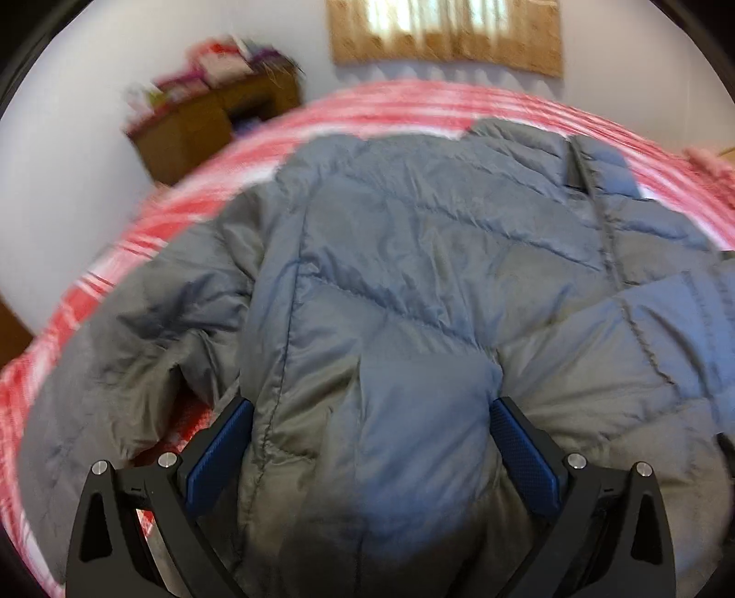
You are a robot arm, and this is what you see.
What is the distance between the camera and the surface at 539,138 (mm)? ~149 mm
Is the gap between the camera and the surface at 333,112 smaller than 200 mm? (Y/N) N
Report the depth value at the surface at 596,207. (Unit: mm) ~133 mm
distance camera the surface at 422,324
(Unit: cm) ~9.6 cm
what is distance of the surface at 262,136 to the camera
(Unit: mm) ~393 mm
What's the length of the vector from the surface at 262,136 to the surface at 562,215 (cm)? ~47.5 cm
